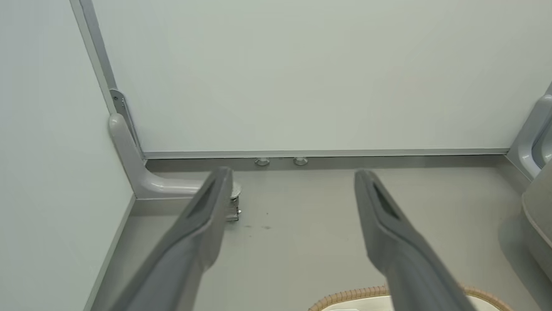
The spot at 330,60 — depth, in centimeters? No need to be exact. Approximately 60 centimeters.
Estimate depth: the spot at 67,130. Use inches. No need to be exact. Approximately 16 inches.
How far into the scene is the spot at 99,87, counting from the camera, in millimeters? Approximately 486 millimeters.
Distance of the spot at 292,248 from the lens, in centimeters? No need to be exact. Approximately 62 centimeters.
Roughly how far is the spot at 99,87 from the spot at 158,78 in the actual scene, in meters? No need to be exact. Approximately 0.14 meters.
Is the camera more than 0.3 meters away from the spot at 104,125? Yes.
